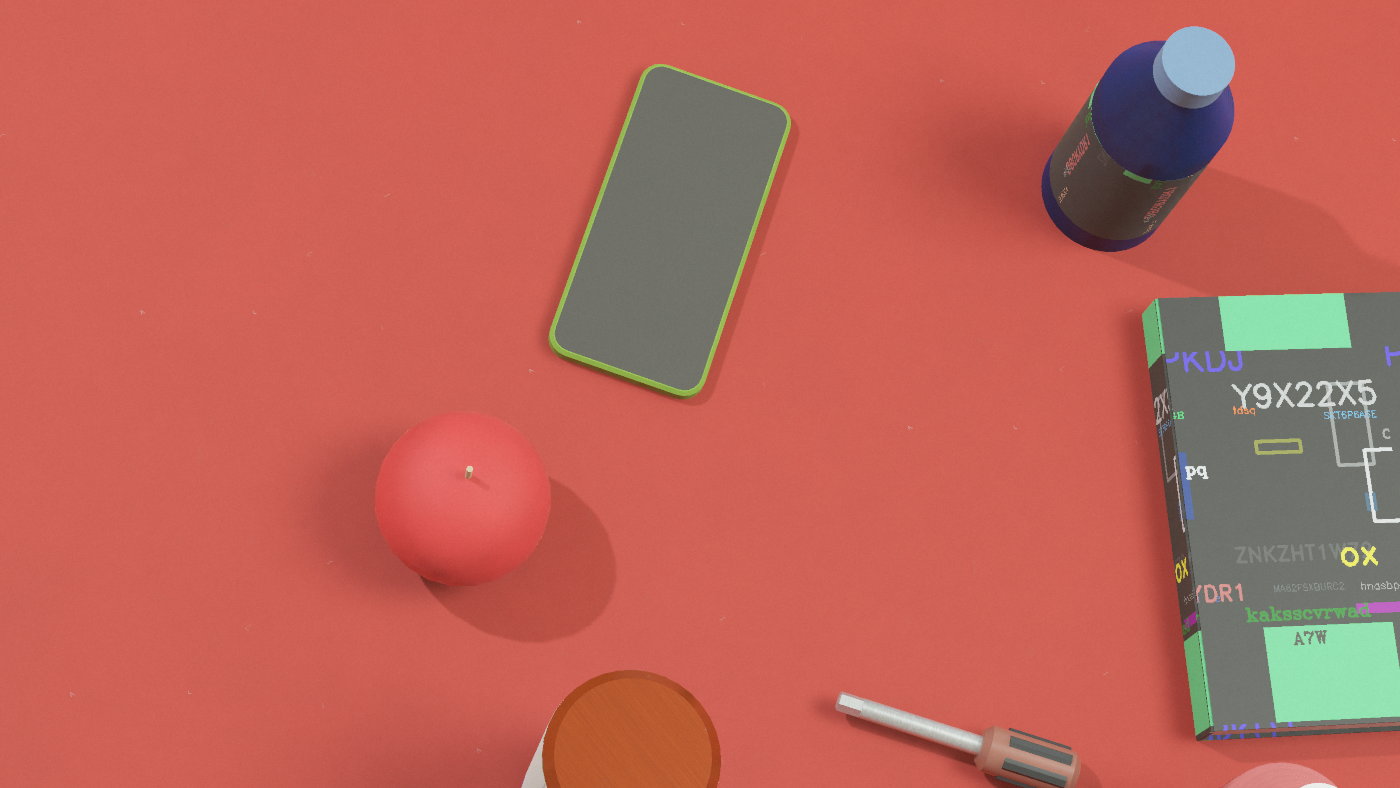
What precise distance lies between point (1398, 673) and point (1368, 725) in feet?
0.087

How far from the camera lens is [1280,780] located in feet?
3.662

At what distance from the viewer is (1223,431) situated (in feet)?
4.081

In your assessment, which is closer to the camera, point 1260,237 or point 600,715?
point 600,715

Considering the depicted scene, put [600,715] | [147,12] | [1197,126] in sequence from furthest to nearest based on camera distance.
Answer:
[147,12]
[1197,126]
[600,715]

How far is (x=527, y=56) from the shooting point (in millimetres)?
1276

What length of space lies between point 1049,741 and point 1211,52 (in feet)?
0.944

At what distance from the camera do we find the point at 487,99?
1267 mm

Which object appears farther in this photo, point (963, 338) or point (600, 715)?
point (963, 338)

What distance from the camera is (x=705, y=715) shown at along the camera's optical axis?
3.525 ft

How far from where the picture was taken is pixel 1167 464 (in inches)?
49.20

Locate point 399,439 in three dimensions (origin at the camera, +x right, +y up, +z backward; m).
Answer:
(-0.121, -0.018, -1.170)

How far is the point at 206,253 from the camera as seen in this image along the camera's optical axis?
1.228 metres

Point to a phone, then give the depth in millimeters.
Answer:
[670,232], 1251 millimeters

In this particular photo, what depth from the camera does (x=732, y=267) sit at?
4.101ft

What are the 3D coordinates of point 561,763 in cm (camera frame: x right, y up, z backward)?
(-5.0, -13.4, -105.9)

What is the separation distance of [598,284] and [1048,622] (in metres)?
0.238

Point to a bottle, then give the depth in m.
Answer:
(1141, 140), 1.188 m

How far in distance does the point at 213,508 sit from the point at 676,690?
0.769 feet
